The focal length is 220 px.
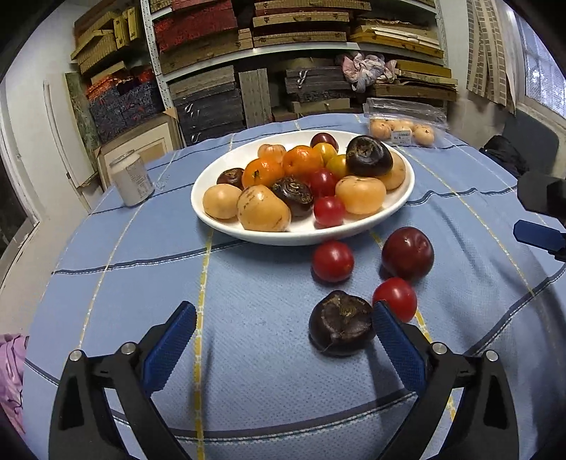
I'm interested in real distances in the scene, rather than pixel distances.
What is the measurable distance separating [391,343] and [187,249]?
0.202 meters

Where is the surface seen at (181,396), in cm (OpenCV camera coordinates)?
(-7.0, 10.6, 10.8)

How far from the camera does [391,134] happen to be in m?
0.338

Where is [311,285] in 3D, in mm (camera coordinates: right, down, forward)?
(21, 34, 162)

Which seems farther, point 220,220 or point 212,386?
point 220,220

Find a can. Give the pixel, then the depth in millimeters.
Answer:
[132,177], 288 millimeters

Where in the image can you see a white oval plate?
(400, 198)

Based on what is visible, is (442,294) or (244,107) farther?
(244,107)

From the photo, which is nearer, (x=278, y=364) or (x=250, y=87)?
(x=278, y=364)

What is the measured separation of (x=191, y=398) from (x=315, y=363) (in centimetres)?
8.7

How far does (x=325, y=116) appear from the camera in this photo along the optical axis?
19.60 inches

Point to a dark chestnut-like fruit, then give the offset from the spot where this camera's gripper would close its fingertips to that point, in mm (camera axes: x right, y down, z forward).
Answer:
(341, 323), offset (33, 12, -15)

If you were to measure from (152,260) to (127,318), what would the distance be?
7.3cm

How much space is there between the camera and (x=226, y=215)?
0.667 ft

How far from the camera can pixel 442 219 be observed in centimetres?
18.8

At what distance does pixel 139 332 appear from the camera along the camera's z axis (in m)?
0.146

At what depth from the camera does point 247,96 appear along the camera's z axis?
1056mm

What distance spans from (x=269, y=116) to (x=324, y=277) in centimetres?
127.4

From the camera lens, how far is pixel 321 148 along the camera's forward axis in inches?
9.70

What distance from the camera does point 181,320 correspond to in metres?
0.093

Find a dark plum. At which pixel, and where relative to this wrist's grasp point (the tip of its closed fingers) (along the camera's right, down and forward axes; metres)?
[408, 253], offset (0.084, -0.026, -0.001)
